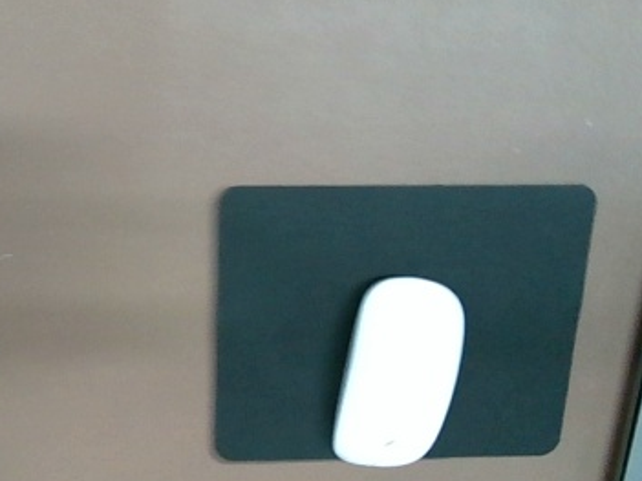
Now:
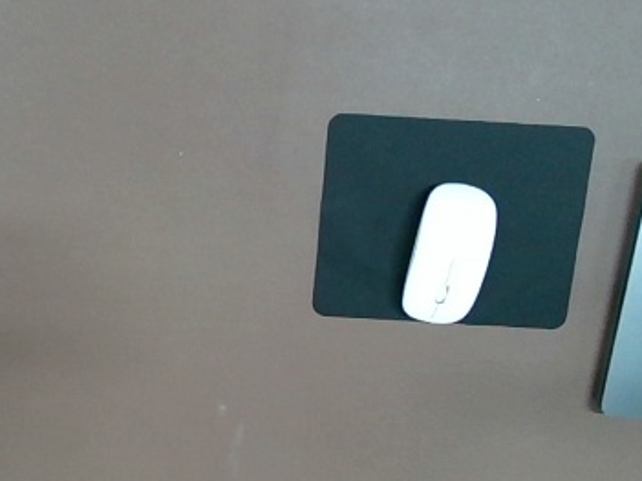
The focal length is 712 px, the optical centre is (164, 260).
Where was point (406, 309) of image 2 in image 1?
[342, 452]
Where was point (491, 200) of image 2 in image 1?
[454, 297]
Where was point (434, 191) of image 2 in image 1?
[373, 289]
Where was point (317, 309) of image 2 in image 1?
[218, 455]
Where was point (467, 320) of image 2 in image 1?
[426, 457]
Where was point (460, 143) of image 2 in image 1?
[406, 217]
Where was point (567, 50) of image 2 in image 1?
[557, 76]
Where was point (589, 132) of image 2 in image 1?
[588, 191]
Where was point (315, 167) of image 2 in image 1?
[201, 263]
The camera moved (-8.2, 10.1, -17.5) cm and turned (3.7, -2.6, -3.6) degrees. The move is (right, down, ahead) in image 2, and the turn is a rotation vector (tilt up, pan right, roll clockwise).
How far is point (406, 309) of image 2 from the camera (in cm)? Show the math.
In image 1: (342, 452)
Lens distortion: small
Without the rotation = (342, 452) rotated by (-3.7, 2.6, 3.6) degrees = (366, 517)
Shift in y = 517 - 309 = 208 px
Pixels from centre = 517 - 260 = 257 px
Depth = (focal length · move down - pixels from centre · move ahead) / shift = (712 · 10.1 - 257 · (-17.5)) / 208 = (7191.2 - (-4497.5)) / 208 = 11688.7 / 208 = 56.2 cm
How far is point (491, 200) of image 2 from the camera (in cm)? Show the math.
In image 1: (454, 297)
Lens distortion: small
Without the rotation = (454, 297) rotated by (-3.7, 2.6, 3.6) degrees = (490, 364)
Shift in y = 364 - 200 = 164 px
Pixels from centre = 364 - 260 = 104 px
Depth = (focal length · move down - pixels from centre · move ahead) / shift = (712 · 10.1 - 104 · (-17.5)) / 164 = (7191.2 - (-1820)) / 164 = 9011.2 / 164 = 54.9 cm
